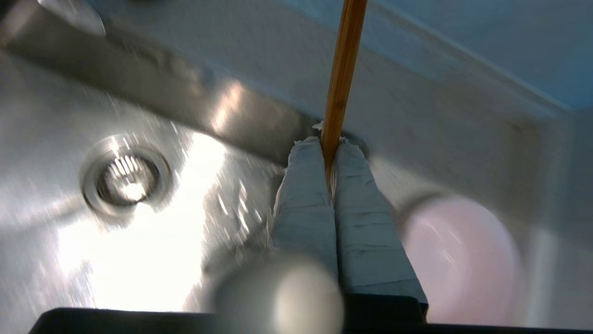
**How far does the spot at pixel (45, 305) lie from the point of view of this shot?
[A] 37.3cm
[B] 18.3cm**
[A]

